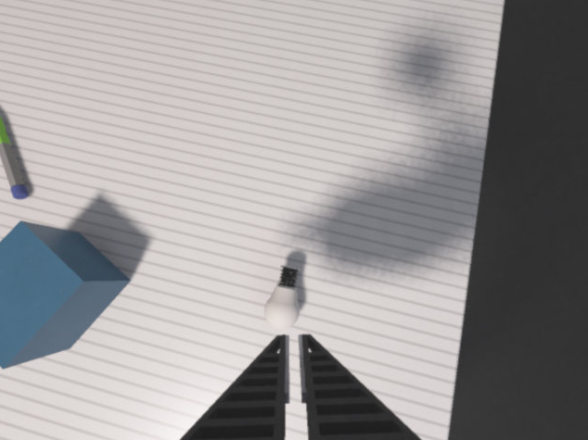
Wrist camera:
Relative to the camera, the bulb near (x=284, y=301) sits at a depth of 7.2 inches.
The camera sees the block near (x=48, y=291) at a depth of 6.4 inches.
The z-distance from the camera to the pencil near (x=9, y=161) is 8.7 inches.
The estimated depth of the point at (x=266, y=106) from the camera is 9.1 inches.
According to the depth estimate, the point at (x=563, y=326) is 39.9 inches from the camera.
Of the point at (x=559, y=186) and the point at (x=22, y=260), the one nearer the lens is the point at (x=22, y=260).
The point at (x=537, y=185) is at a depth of 43.8 inches.
